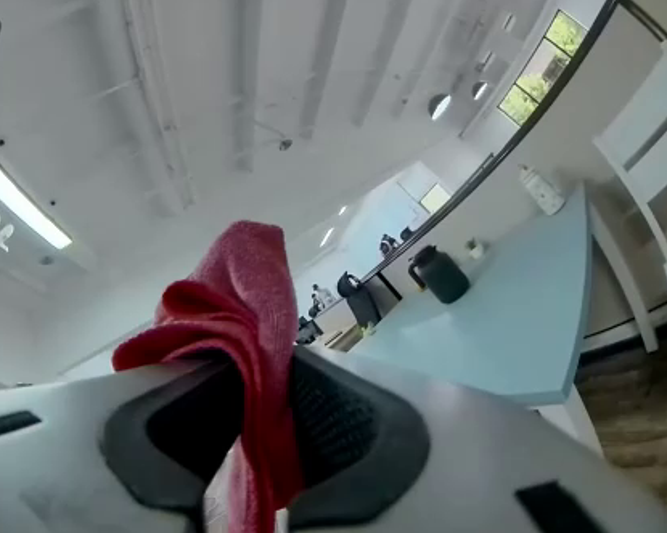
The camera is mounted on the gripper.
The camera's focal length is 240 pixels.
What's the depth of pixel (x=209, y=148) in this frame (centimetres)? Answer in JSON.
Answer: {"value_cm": 264}
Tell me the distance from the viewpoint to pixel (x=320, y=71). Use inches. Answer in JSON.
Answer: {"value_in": 116}
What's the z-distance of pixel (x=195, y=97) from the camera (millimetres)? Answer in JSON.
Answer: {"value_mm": 1908}
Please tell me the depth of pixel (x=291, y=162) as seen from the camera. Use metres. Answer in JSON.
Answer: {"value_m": 3.92}
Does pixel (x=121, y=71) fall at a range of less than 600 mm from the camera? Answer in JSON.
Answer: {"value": false}
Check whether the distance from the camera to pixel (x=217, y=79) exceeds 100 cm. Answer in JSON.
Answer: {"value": true}
